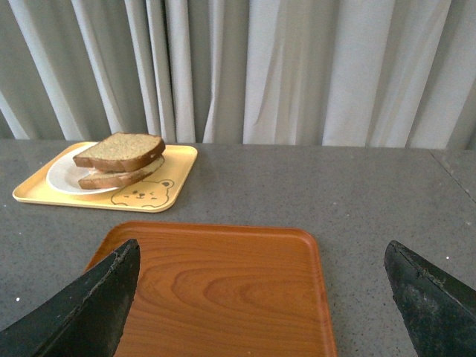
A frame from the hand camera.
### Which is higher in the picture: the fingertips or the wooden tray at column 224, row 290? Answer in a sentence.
The fingertips are higher in the picture.

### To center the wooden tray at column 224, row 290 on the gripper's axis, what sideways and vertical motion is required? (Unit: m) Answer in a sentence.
The alignment correction needed for the wooden tray at column 224, row 290 in gripper coordinates is 0.026 m left and 0.230 m down.

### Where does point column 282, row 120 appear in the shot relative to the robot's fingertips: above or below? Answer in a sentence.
In the shot, point column 282, row 120 is above the robot's fingertips.

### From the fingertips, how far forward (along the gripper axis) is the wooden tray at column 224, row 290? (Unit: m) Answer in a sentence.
The axial distance from the jaws to the wooden tray at column 224, row 290 is 0.174 m.

